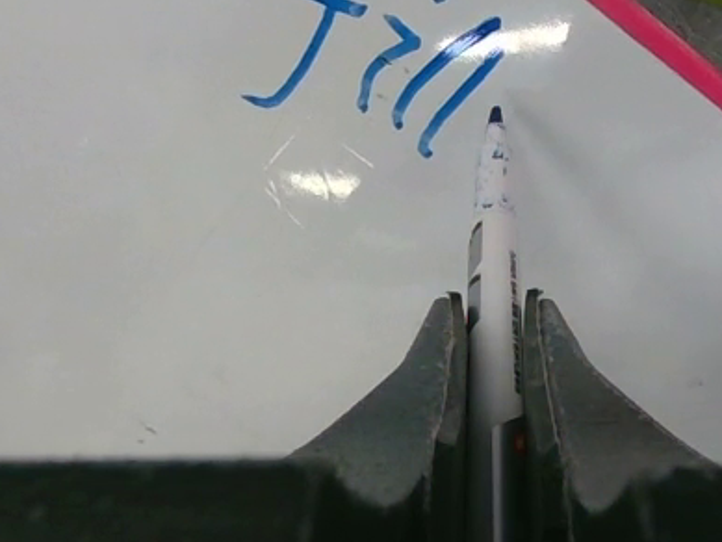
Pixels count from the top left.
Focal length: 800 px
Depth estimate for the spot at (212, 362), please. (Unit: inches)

about 10.4 inches

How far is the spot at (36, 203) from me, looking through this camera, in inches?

about 10.0 inches

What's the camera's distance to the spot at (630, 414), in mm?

about 85 millimeters

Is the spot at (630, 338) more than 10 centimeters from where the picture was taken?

yes

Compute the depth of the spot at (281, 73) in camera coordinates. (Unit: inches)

about 8.1 inches

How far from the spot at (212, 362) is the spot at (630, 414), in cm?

about 19.3 centimeters

